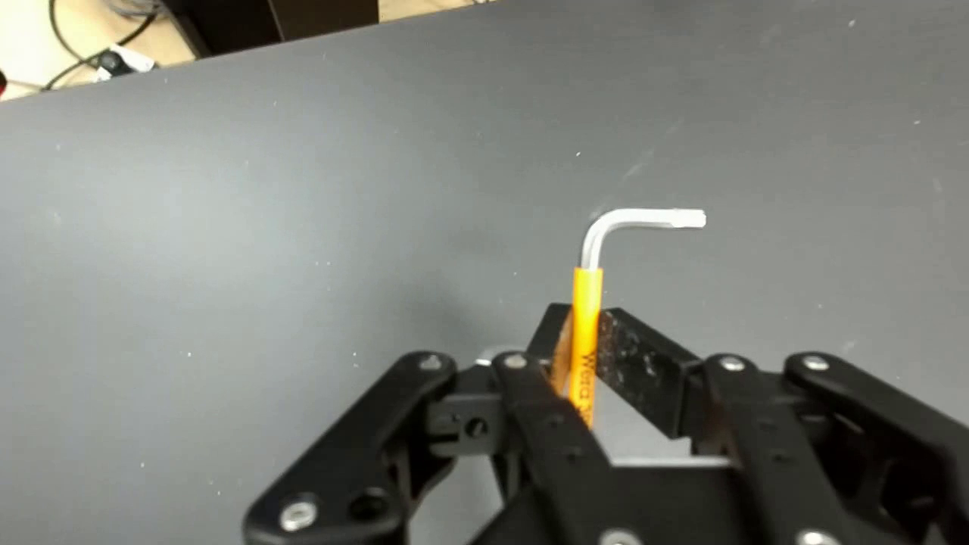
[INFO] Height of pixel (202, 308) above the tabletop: 0.000 meters
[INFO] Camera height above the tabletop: 0.256 meters
